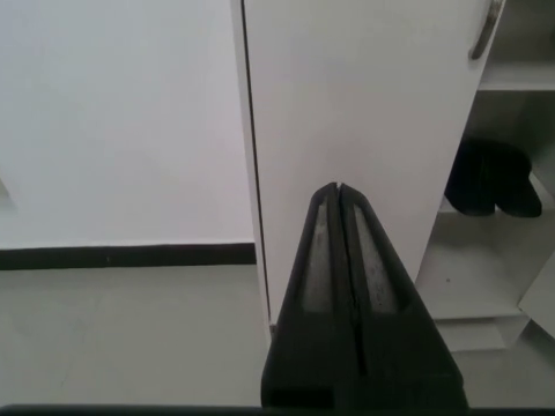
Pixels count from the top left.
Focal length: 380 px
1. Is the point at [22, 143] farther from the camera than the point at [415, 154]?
Yes.
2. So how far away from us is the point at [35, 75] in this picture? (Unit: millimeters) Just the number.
620
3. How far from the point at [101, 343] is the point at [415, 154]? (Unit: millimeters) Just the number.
699
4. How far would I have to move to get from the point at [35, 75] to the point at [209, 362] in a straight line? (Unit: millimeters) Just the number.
570
